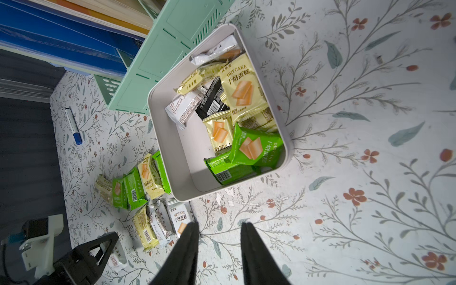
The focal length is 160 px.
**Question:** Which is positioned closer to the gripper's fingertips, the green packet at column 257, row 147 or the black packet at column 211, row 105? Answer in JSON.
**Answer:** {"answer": "green packet"}

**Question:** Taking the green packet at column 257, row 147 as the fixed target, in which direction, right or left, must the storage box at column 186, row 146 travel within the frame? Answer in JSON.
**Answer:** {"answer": "right"}

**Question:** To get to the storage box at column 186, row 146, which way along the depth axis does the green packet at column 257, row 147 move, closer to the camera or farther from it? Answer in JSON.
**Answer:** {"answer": "farther"}

